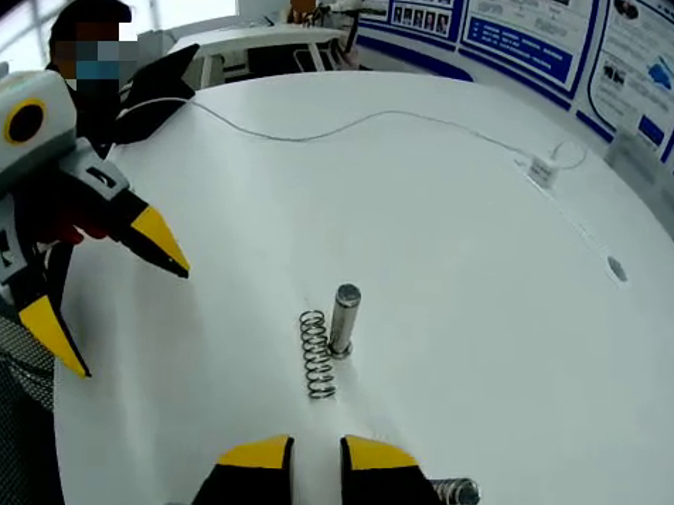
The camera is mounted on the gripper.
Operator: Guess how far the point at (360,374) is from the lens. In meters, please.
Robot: 0.166
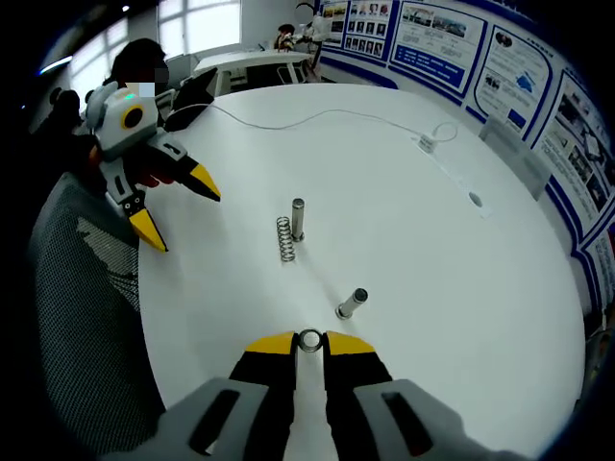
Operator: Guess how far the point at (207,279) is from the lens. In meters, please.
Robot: 0.199
